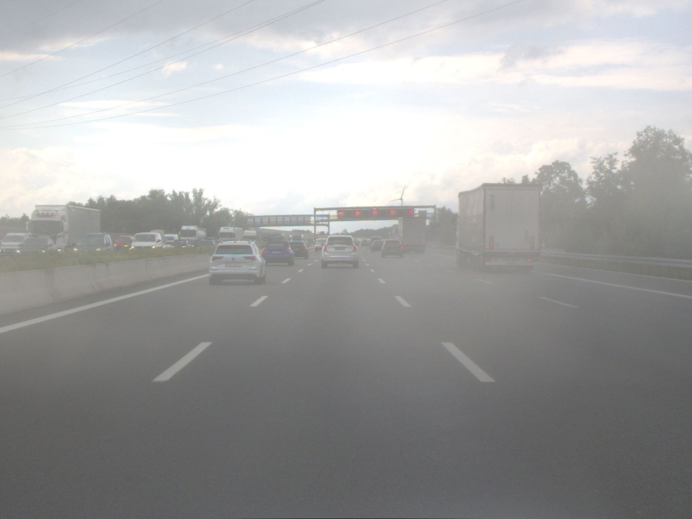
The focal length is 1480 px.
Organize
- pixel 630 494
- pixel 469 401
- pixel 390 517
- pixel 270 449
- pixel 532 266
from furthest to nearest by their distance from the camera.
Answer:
pixel 532 266, pixel 469 401, pixel 270 449, pixel 630 494, pixel 390 517

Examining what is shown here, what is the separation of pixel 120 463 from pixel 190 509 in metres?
1.77

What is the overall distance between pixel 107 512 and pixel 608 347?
1363 centimetres

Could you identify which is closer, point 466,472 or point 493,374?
point 466,472

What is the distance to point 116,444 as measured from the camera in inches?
439

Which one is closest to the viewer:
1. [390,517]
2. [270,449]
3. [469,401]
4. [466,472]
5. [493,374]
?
[390,517]

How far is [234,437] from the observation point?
1150 centimetres

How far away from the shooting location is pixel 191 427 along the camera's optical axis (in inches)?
474

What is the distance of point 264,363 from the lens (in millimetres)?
18256

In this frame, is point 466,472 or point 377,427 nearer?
point 466,472

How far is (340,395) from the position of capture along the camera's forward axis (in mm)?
14543

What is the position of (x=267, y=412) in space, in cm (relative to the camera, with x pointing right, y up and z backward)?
(-69, -134, -1300)

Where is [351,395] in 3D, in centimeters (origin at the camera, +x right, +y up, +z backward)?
(5, -133, -1454)

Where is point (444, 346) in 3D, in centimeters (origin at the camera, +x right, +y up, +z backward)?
(140, -122, -2100)

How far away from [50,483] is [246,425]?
3125 mm

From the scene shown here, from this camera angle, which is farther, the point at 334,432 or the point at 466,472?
the point at 334,432

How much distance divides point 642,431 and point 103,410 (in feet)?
15.6

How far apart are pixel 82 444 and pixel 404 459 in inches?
97.2

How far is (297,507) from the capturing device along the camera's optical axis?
27.9 feet

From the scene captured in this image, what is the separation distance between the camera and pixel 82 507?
8.42 m

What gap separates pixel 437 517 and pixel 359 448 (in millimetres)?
2516

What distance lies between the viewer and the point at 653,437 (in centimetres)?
1159

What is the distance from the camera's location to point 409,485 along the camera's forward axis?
30.5 feet
